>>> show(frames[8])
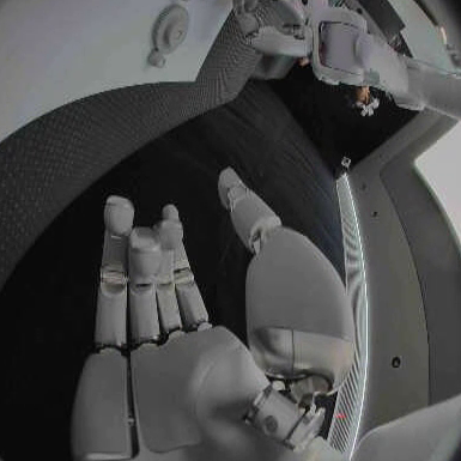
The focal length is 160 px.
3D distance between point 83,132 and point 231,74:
50.5 cm
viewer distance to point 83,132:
14.2 cm
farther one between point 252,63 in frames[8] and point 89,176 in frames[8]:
point 252,63 in frames[8]
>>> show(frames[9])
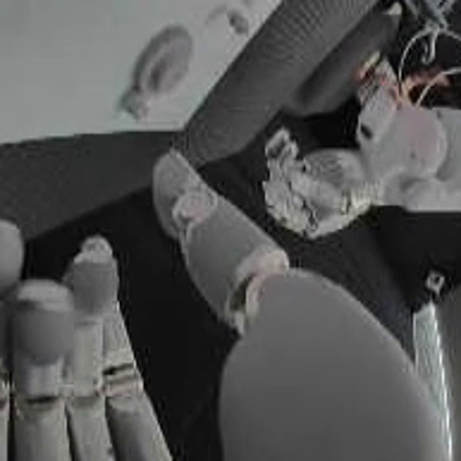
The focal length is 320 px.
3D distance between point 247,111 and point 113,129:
38.3 cm
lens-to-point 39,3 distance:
14.0 cm
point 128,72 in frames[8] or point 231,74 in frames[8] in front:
point 128,72 in frames[8]
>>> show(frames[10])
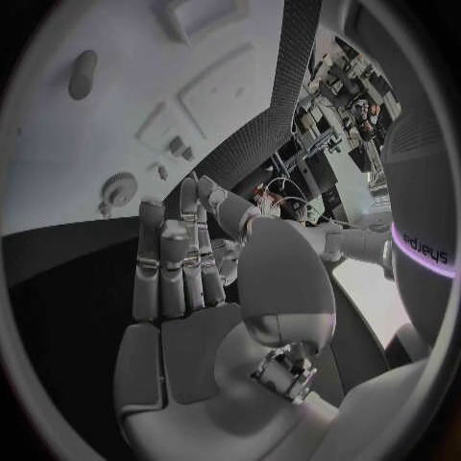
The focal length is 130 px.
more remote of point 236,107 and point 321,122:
point 321,122
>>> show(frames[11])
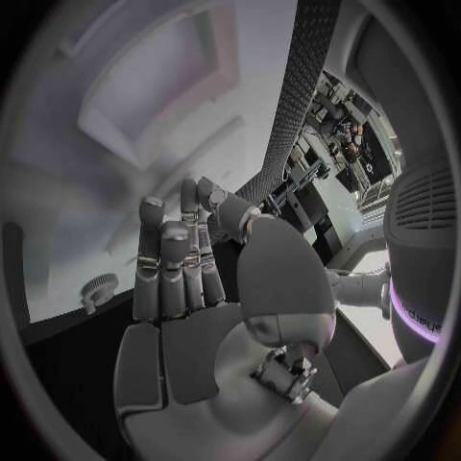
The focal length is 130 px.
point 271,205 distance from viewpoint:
128.5 cm
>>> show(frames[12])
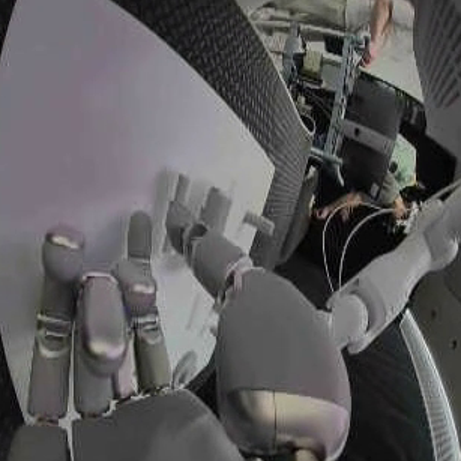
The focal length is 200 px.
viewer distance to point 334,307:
39.0 cm
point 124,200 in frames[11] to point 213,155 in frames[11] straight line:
8.7 cm
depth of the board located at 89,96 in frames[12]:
7.9 cm
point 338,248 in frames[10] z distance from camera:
33.6 cm
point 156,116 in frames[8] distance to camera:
28.6 cm
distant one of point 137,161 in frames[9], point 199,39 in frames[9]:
point 137,161 in frames[9]
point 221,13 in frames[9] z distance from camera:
29.2 cm
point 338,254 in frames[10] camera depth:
33.6 cm
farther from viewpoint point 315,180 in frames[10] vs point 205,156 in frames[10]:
point 315,180 in frames[10]
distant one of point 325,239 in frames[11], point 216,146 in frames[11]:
point 325,239 in frames[11]
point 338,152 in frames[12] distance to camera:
125.1 cm
